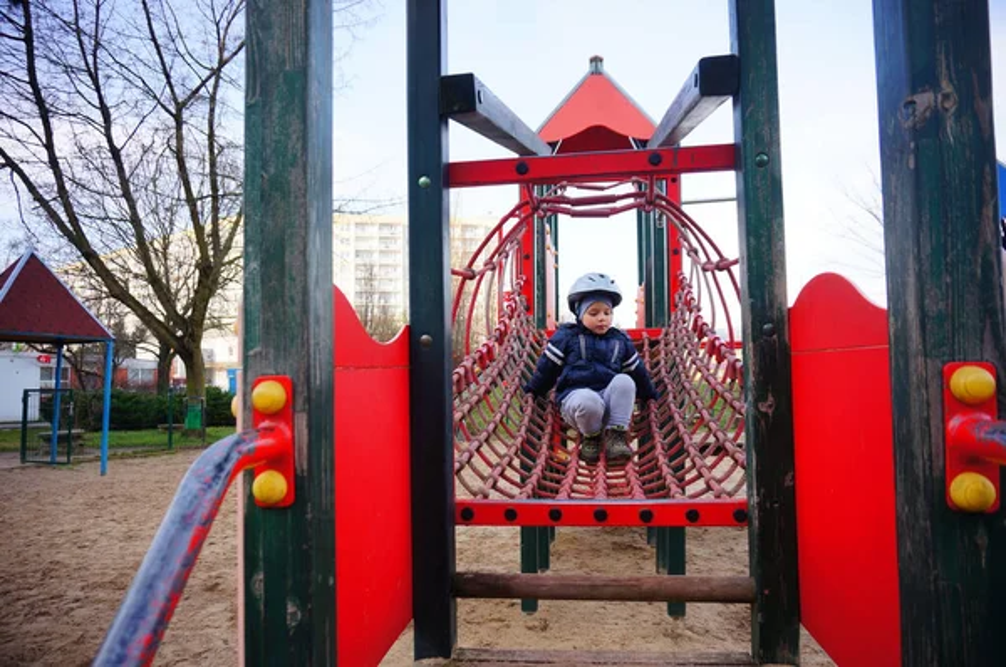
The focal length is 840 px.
In the real scene, the green wooden post at pixel <537, 535> and the boy at pixel <594, 371> are separated by 93 centimetres, point to point.
The distance between the lens and the wooden beam at pixel <602, 589> is 226 centimetres.
Looking through the camera, the spot at <909, 39> is about 160 centimetres away.
